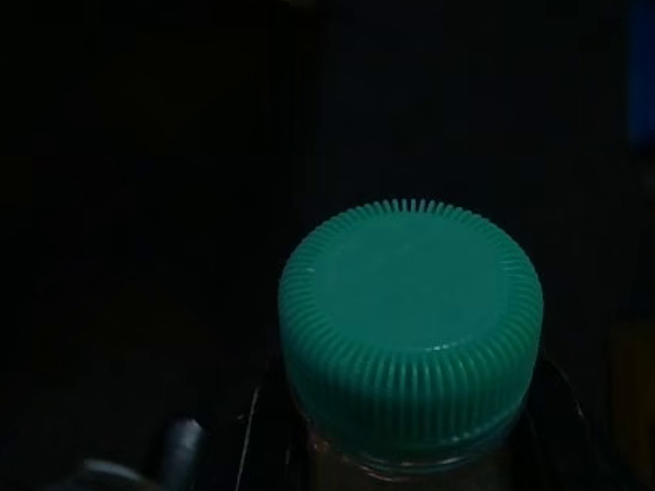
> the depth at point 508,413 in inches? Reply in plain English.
Somewhere near 3 in.
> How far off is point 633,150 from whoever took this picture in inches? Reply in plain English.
The depth is 27 in.
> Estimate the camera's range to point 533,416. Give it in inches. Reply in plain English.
Looks like 3 in.
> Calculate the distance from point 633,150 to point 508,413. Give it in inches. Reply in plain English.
Around 27 in.
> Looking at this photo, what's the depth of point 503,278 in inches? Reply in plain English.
Looks like 3 in.
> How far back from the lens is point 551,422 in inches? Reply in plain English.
I'd say 3 in.
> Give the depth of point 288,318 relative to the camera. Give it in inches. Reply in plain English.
3 in from the camera.
